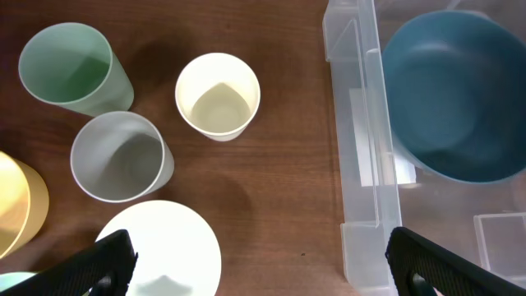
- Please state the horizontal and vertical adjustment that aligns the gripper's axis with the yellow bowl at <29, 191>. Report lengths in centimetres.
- Left 21.6 centimeters, down 7.1 centimeters.
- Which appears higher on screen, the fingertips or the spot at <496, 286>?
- The fingertips.
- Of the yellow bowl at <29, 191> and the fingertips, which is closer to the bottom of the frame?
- The fingertips.
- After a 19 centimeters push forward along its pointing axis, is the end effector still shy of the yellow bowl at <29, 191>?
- Nope.
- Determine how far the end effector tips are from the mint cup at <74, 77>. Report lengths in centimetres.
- About 30.1 centimeters.
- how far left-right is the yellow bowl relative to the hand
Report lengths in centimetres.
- Left 21.6 centimeters.
